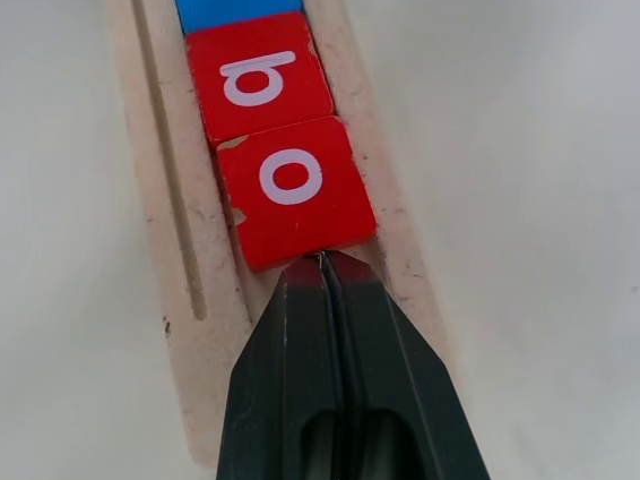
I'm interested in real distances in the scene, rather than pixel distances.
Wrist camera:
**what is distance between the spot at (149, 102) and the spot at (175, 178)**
21 millimeters.

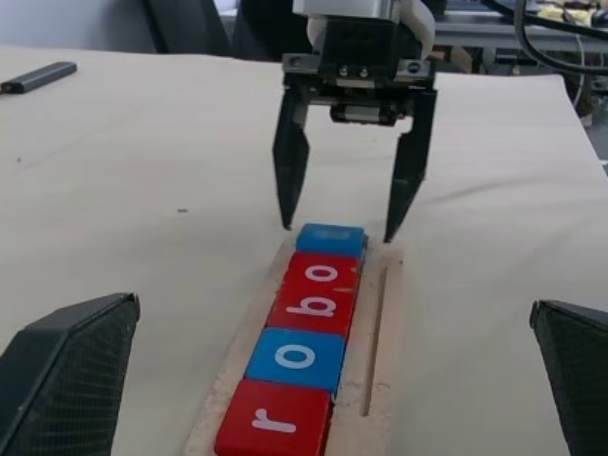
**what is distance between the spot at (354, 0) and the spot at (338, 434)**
185 millimeters.

